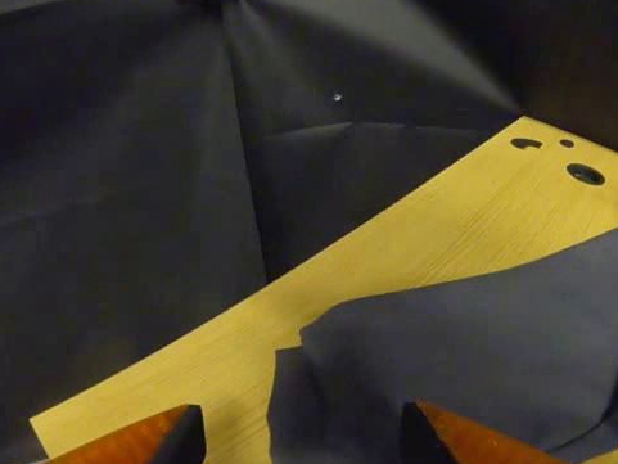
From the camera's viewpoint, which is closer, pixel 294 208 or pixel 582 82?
pixel 582 82

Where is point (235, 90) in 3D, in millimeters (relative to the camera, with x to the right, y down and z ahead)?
(-112, -246, 591)

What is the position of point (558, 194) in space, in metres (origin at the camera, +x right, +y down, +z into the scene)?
(0.268, -0.045, 0.383)

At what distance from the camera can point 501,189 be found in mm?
389

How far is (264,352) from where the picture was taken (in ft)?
0.76

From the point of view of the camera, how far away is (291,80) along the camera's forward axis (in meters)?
0.59

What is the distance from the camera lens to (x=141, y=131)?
526 mm

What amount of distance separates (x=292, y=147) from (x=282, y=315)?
441 mm

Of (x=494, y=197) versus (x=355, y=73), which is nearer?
(x=494, y=197)

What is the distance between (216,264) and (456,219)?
18.23 inches

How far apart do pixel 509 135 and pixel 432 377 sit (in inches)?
17.29

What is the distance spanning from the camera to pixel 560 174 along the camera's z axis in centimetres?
42.2

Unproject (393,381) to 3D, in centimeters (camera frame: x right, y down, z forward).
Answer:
(4.7, 9.2, 20.8)

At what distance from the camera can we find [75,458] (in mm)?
90

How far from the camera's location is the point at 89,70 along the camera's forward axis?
439 millimetres

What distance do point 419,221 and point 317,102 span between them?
0.35 metres

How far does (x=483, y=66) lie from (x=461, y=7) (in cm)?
11.3

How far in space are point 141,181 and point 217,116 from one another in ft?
0.52

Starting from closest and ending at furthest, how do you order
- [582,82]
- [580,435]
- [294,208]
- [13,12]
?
1. [580,435]
2. [13,12]
3. [582,82]
4. [294,208]

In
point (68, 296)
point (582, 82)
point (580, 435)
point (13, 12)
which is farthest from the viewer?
point (68, 296)

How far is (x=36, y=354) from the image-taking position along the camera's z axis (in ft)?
1.75

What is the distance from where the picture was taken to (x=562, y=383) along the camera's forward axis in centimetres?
19.7

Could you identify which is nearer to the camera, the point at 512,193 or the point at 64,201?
the point at 512,193
